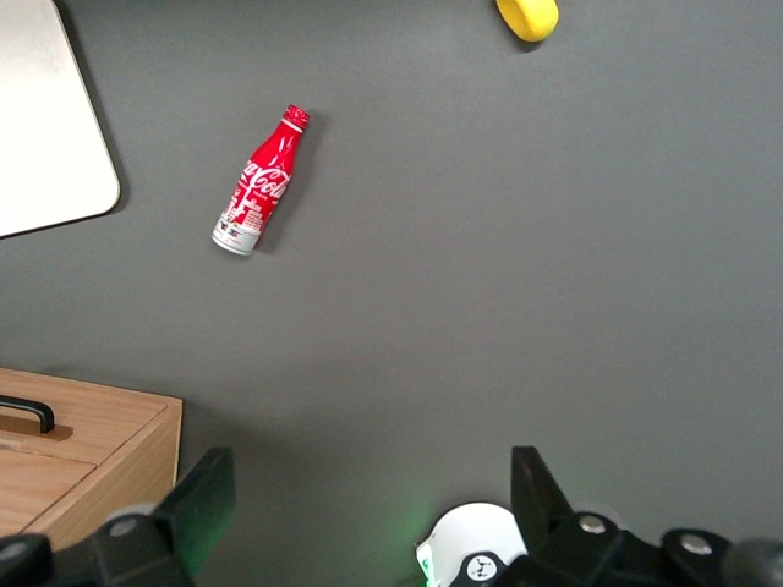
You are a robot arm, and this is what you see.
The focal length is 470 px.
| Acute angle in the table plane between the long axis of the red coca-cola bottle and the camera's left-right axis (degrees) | 59 |
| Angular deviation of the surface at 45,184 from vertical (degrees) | 90 |
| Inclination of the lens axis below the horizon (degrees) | 77 |
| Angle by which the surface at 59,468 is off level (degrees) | 87 |
